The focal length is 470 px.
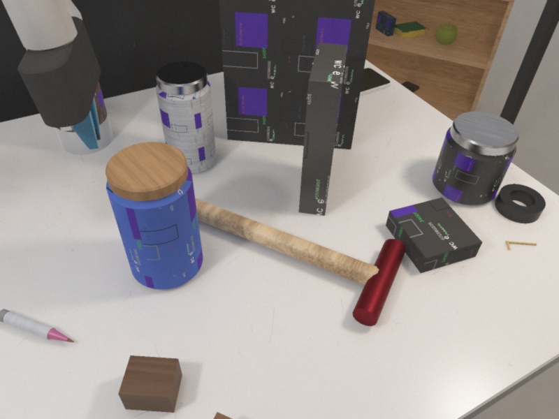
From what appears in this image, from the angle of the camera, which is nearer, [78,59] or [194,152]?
[78,59]

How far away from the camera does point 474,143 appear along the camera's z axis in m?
0.57

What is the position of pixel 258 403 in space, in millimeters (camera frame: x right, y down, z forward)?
(-19, 179, 434)

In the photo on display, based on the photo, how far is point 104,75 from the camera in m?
0.90

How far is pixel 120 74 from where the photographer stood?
0.92 metres

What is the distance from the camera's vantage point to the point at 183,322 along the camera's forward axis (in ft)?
1.62

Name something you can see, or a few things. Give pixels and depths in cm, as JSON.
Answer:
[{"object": "box", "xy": [321, 126], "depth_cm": 52.0}, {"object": "jar", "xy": [475, 158], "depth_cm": 58.0}]

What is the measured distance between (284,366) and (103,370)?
17.5 centimetres

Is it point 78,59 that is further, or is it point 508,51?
point 508,51

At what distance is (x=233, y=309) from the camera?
0.51 meters

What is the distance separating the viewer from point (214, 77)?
86.9cm

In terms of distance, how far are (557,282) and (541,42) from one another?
3.646ft

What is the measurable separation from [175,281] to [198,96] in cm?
23.2

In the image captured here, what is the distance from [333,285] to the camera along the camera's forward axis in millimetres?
534

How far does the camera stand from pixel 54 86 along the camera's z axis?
17.24 inches

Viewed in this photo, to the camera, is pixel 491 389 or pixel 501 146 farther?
pixel 501 146

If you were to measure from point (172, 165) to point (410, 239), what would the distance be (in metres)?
0.29

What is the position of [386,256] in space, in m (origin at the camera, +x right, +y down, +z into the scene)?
(0.121, 0.053, 0.532)
